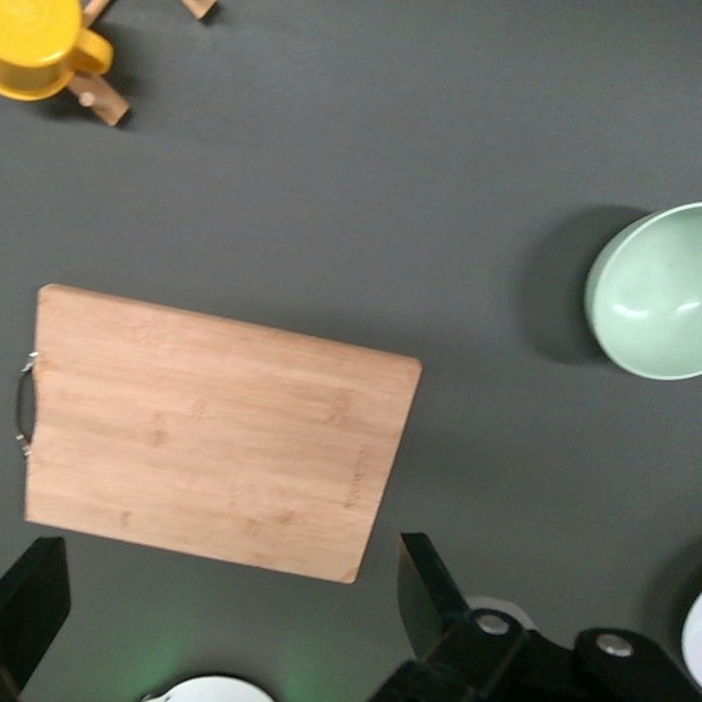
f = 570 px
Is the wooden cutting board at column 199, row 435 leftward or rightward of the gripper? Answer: left
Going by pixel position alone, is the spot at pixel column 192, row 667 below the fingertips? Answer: yes
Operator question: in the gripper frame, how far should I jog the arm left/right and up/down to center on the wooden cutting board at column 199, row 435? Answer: left 5.5 centimeters, down 3.9 centimeters
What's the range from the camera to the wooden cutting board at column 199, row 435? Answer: 51.5 centimeters
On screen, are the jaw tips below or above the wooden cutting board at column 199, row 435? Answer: below
